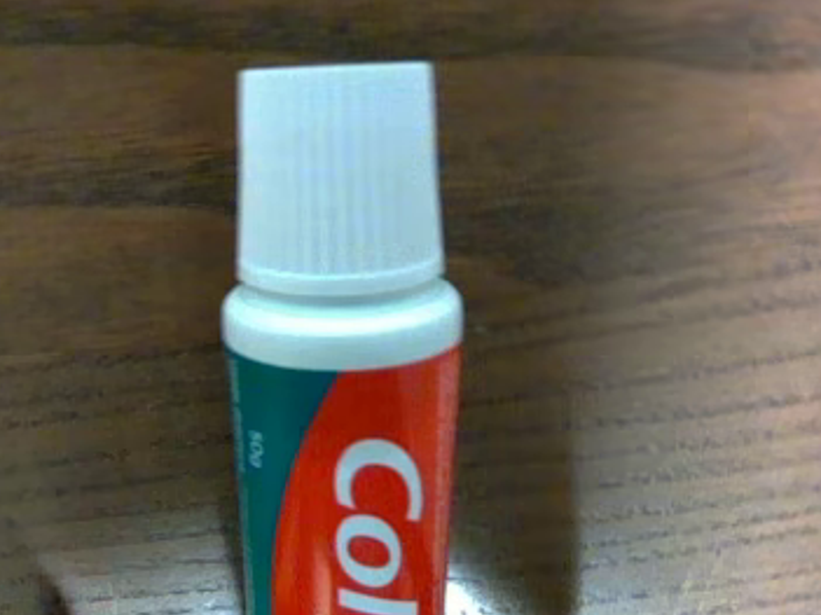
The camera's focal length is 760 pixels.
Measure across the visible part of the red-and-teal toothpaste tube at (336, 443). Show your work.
Physical span ≈ 2.0 cm
Endpoints: (235, 443), (452, 443)
Apparent span = 452 - 235 = 217 px
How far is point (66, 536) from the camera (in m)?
0.09
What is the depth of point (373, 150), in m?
0.06
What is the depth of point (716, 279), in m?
0.09
